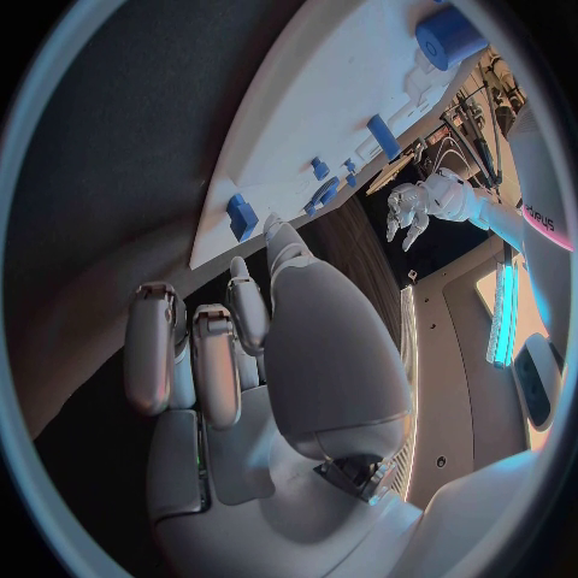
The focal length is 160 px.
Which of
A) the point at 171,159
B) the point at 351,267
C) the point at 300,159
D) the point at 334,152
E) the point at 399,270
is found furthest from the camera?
the point at 399,270

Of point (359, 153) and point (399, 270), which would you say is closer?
point (359, 153)

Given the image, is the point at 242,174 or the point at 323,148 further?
the point at 323,148

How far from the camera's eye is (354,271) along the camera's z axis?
1.356 meters

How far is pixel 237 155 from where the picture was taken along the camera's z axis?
7.6cm

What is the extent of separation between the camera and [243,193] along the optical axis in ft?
0.405

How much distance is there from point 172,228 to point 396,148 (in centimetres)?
19.7

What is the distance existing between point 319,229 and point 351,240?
1.826 ft

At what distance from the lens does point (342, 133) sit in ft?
0.362

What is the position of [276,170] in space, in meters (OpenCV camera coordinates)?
(-0.005, -0.065, 0.100)

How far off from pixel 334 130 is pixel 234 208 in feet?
0.303

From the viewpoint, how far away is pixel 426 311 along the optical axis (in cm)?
187.0

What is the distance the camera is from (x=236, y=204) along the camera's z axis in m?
0.116

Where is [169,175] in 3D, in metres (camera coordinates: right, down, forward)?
(-0.061, -0.048, 0.066)

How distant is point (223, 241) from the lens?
0.588 feet

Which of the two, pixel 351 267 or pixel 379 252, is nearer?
pixel 351 267

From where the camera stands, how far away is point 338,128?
10.0 cm

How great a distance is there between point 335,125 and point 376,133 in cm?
5.6

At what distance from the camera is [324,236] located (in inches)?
46.06

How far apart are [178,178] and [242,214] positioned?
0.050m

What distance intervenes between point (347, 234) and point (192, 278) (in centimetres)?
155.4

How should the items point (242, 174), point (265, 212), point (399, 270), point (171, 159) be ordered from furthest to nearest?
1. point (399, 270)
2. point (265, 212)
3. point (242, 174)
4. point (171, 159)

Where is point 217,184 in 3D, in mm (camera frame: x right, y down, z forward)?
(-44, -55, 94)
